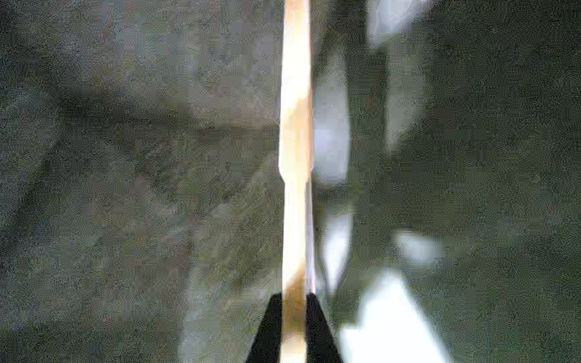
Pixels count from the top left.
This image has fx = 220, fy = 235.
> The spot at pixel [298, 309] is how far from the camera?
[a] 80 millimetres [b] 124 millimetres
a
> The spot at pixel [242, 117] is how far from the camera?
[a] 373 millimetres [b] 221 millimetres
b
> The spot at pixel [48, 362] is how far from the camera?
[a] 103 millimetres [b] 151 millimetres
a
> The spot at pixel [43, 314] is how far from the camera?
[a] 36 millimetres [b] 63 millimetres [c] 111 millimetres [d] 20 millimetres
c
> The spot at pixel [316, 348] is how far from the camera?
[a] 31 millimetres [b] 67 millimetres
b
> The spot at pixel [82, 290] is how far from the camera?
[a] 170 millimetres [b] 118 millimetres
b
